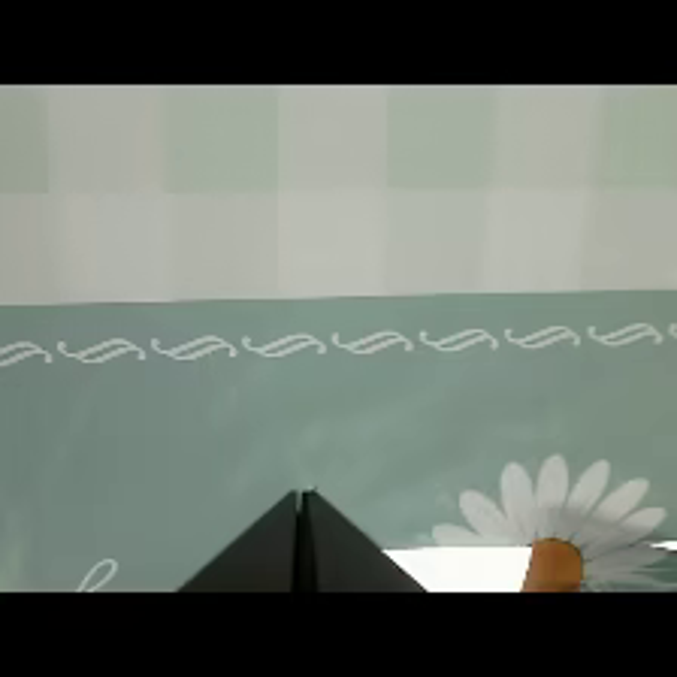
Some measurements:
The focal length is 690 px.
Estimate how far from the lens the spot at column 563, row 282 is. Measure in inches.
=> I'd estimate 12 inches.
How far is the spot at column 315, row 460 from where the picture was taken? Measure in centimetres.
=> Its depth is about 33 centimetres.
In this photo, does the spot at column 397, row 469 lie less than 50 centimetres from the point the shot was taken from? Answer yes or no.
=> Yes
